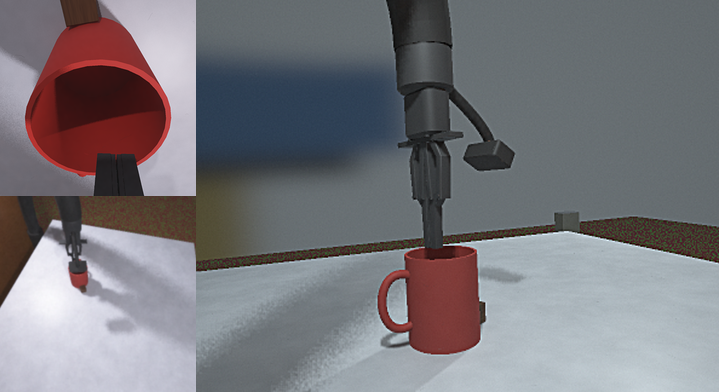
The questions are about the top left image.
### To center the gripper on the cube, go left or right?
left

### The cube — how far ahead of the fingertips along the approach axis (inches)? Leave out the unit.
3.3

